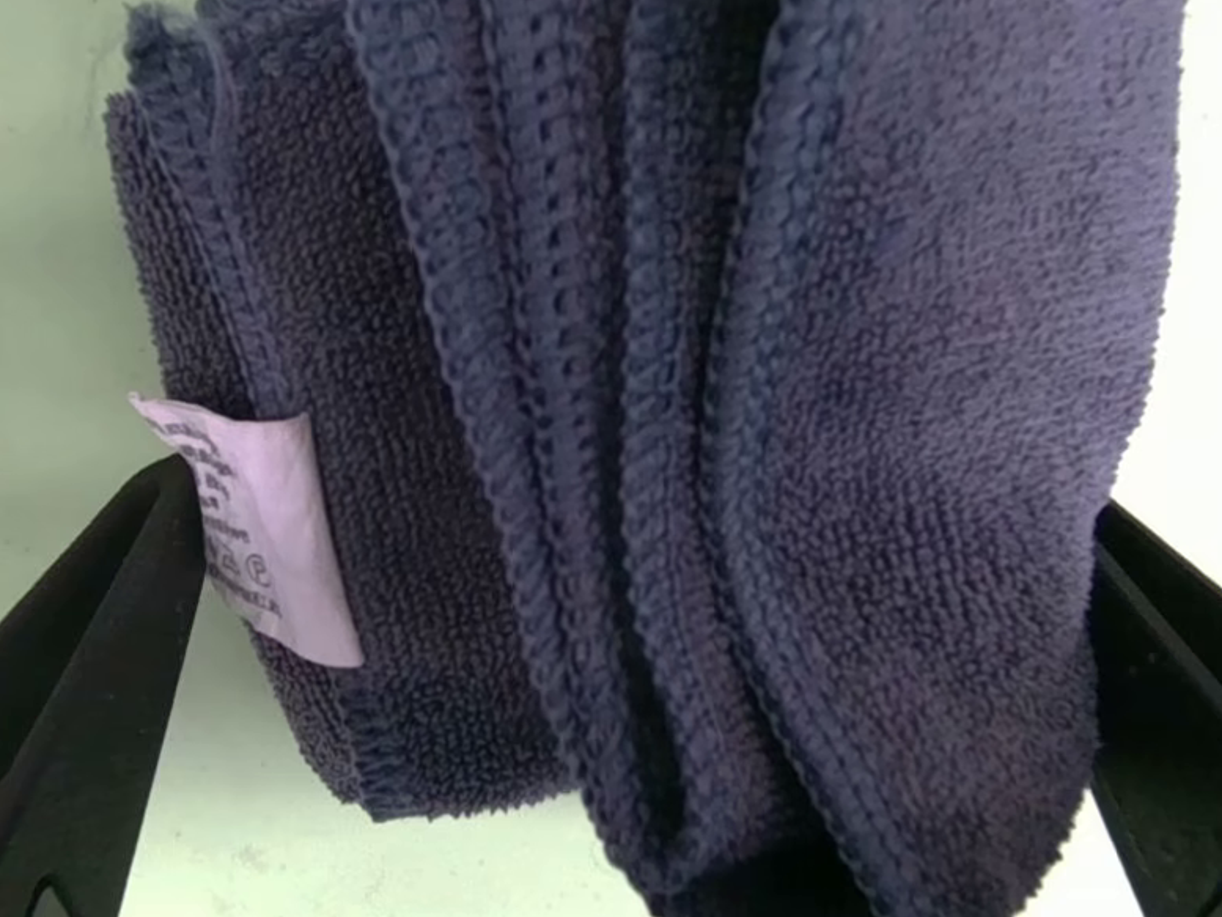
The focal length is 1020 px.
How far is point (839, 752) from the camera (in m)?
0.075
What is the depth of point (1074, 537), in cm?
8.2
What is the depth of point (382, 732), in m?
0.103
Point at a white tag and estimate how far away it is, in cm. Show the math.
Pixel: (277, 533)
Opposite edges: (222, 415), (340, 667)
Apparent span = √((340 − 222)² + (667 − 415)²) = 278 px
True span ≈ 2.8 cm
Depth = focal length × true span / apparent span = 1020 × 2.8 / 278 = 10.3 cm
